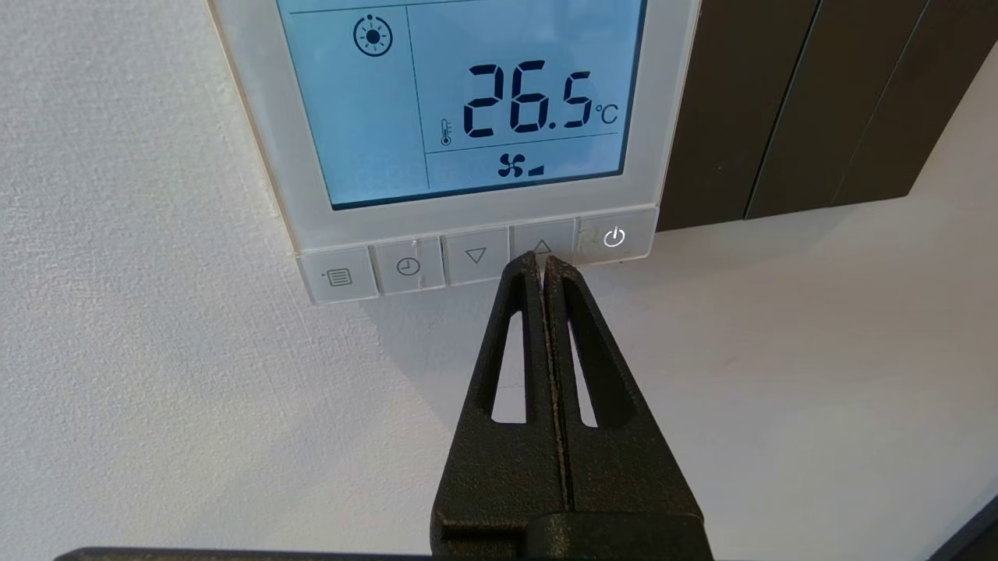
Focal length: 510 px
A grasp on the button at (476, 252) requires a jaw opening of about 0.6 inches.
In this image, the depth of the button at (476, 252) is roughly 4.7 inches.
